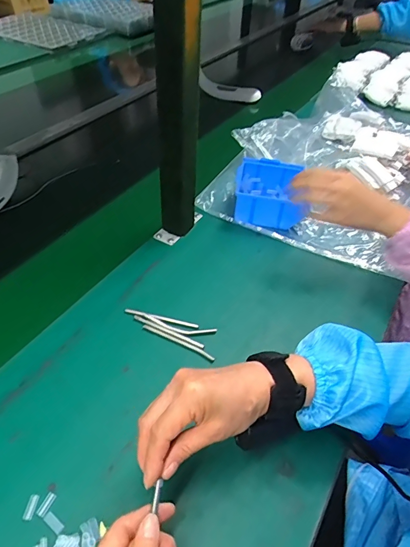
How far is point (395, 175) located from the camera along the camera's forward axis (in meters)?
0.762

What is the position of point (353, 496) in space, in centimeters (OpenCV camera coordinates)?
(20.9, 31.3, 53.6)

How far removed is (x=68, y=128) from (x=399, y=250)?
31.16 inches

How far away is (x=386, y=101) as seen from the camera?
110.0 cm

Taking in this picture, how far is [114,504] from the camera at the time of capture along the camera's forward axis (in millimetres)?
374

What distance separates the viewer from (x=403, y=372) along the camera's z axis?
368mm

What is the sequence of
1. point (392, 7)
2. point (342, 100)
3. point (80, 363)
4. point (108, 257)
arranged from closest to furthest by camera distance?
point (80, 363), point (108, 257), point (342, 100), point (392, 7)

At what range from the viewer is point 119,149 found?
84.9 cm

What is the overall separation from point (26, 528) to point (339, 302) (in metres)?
0.484

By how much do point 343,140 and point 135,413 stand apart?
0.789 metres

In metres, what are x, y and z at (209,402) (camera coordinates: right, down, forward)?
(0.004, 0.106, 0.313)

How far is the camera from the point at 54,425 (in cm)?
42.6

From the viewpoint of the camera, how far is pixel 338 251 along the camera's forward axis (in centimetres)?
65.6

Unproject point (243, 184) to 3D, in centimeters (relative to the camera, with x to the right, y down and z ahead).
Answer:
(7.5, -17.4, 75.0)

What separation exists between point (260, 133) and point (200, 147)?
507 millimetres

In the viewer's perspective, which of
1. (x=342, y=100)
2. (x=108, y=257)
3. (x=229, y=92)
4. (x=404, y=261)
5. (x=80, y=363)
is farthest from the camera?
(x=229, y=92)

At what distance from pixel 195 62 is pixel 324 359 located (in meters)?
0.382

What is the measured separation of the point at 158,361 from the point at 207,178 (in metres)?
0.956

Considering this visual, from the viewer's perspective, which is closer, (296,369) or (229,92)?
(296,369)

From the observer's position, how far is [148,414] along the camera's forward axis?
12.88 inches

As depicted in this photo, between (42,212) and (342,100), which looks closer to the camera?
(42,212)

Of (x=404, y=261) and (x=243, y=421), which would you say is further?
(x=404, y=261)

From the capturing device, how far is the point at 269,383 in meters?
0.344
